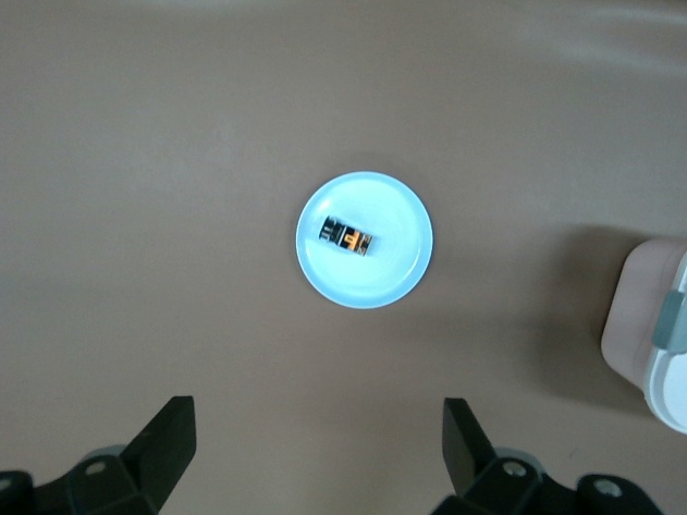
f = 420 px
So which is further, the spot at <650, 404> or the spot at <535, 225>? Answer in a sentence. Depth comparison of the spot at <650, 404> and the spot at <535, 225>: the farther is the spot at <535, 225>.
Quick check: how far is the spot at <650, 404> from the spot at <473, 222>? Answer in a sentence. The segment joining the spot at <650, 404> and the spot at <473, 222> has a length of 29.7 centimeters.
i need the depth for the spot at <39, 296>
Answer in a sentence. Along the camera's viewing axis, the spot at <39, 296> is 61.3 centimeters out.
